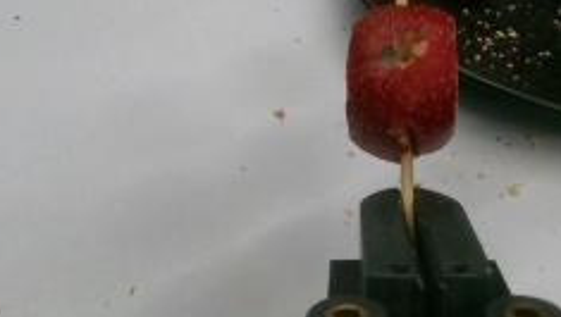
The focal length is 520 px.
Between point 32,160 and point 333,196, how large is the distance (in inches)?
3.92

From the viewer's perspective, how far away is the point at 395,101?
3.12 inches

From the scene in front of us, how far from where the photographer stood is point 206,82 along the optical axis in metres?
0.211

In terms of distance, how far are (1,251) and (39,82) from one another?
75 millimetres

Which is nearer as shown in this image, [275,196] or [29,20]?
[275,196]

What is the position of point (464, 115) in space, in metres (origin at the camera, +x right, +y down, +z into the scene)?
(0.073, -0.017, 0.199)

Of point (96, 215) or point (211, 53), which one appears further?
point (211, 53)

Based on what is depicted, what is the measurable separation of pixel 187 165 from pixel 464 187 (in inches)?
3.76

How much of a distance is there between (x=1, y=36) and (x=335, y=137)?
0.142 metres

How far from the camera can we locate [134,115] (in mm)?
198

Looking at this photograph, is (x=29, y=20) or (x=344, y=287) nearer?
(x=344, y=287)

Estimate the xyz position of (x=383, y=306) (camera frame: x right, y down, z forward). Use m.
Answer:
(0.015, 0.022, 0.075)

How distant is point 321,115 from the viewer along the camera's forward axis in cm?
19.8

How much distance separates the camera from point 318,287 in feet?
0.488

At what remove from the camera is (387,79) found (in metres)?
0.079

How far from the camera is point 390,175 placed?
179 millimetres

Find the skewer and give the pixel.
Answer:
(404, 172)

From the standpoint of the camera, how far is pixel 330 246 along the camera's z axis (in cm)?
15.9
